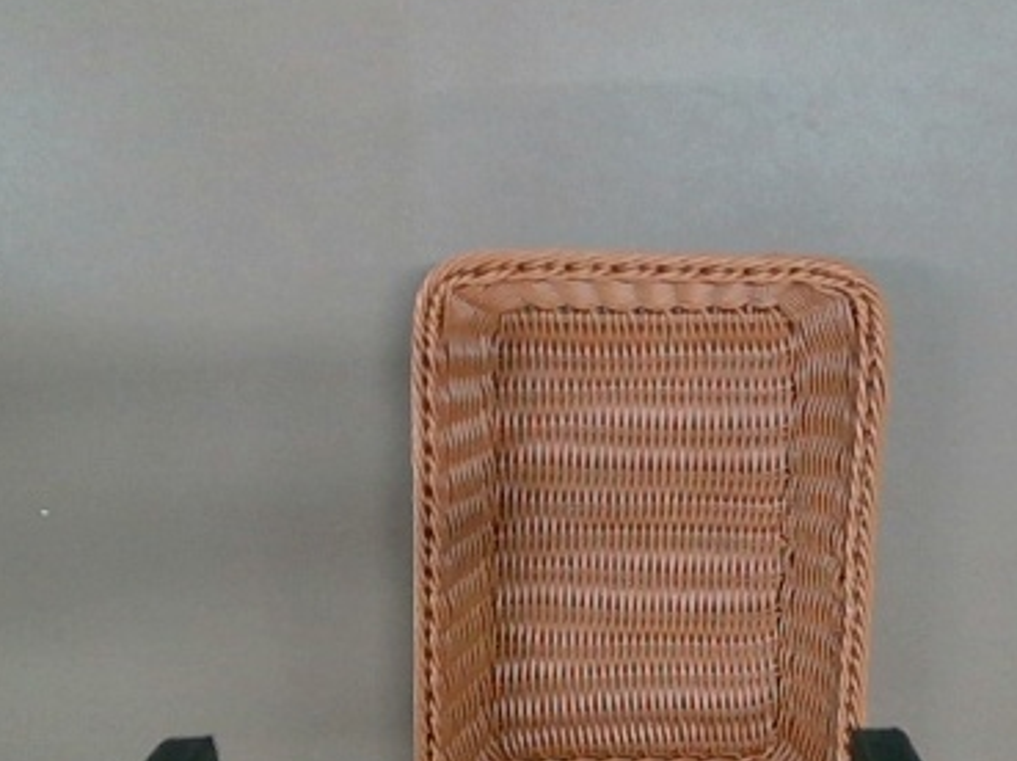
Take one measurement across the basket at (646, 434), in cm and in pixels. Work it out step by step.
Physical size ≈ 23.8 cm
Edge pixels: (417, 557), (868, 564)
Apparent size = √((868 - 417)² + (564 - 557)²) = 451 px
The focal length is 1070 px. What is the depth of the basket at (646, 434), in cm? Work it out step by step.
Distance = focal length × physical size / apparent size = 1070 × 23.8 / 451 = 56.5 cm
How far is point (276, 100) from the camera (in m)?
0.588
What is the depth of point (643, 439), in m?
0.607
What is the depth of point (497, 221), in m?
0.596
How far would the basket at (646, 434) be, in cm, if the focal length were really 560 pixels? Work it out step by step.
Distance = focal length × physical size / apparent size = 560 × 23.8 / 451 = 29.6 cm
